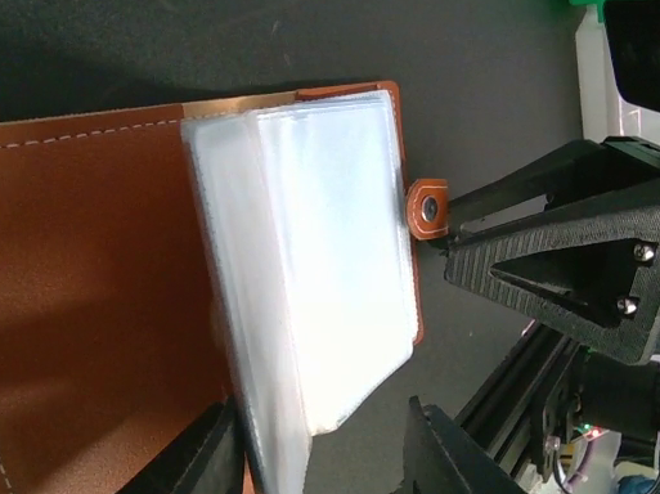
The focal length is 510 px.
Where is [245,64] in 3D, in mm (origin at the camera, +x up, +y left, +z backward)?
(48, 23, -135)

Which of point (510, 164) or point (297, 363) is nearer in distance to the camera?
point (297, 363)

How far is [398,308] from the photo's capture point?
182 mm

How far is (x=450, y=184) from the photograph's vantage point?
23.7 cm

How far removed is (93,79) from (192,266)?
0.046m

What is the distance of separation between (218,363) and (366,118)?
87 millimetres

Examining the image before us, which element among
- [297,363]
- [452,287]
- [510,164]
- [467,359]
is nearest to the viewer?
[297,363]

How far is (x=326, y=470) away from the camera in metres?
0.172

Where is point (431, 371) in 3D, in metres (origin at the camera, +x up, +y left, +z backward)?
(-0.057, -0.047, -0.232)

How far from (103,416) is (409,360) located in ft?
0.453

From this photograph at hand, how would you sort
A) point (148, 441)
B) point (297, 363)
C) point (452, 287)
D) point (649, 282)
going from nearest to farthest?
point (148, 441)
point (297, 363)
point (649, 282)
point (452, 287)

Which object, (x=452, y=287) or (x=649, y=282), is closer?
(x=649, y=282)

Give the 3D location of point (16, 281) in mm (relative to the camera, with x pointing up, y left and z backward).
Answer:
(-6, 58, -91)

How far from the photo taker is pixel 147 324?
0.112m

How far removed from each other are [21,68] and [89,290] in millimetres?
44

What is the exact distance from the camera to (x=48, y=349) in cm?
9.6

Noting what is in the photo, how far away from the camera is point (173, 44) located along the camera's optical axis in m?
0.117

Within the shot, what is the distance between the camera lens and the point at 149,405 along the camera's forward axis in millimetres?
114

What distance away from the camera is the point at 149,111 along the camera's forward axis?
4.38 inches

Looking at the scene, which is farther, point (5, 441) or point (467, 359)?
point (467, 359)

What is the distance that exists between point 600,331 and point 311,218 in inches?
4.54

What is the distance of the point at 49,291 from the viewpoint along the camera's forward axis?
0.313 feet
